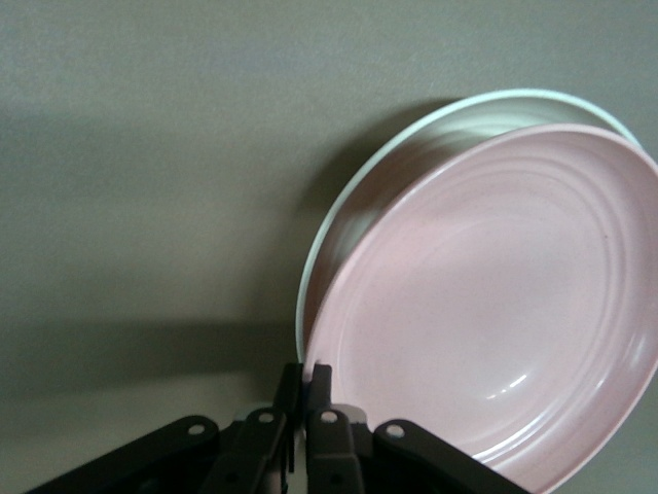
Looking through the camera, the spot at pixel 502,450 is about 21.0 cm away.
The z-distance from the camera to the spot at pixel 336,308 is 15.9 cm.
The distance between the lens and the spot at pixel 458,330 is 19.5 cm.
The spot at pixel 631,266 sits 19.7 cm from the camera.
Seen from the camera, the spot at pixel 148,354 lies at a depth of 18.1 cm.
In this image, the depth of the spot at pixel 131,285 is roughly 17.0 cm.
The spot at pixel 131,285 and the spot at pixel 148,354 sit about 3.4 cm from each other.
In camera coordinates, the spot at pixel 588,183 has a depth of 17.3 cm.
